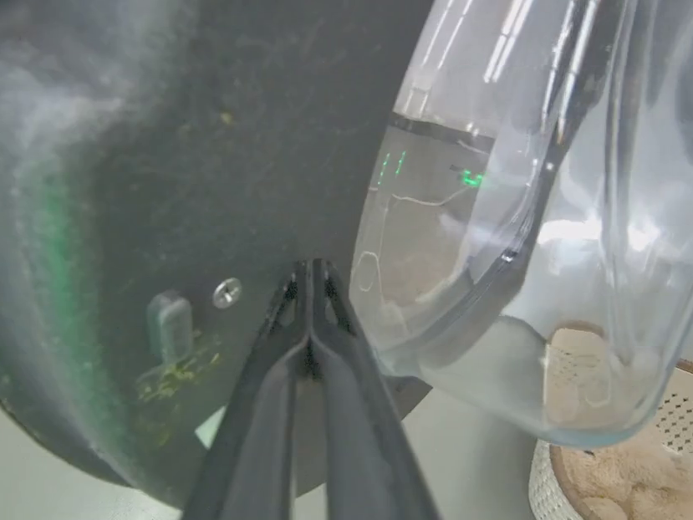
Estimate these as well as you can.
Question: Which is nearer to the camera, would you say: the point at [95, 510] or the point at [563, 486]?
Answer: The point at [563, 486]

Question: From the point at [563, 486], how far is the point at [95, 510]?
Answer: 56.4cm

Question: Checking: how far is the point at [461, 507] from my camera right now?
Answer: 52.4cm

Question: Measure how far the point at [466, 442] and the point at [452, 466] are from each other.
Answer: 4.1cm

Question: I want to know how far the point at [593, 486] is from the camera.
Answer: 45.7cm

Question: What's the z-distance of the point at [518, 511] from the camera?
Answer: 52.1cm

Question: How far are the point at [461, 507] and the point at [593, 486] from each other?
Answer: 15.7cm

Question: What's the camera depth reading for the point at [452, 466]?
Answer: 55.9cm

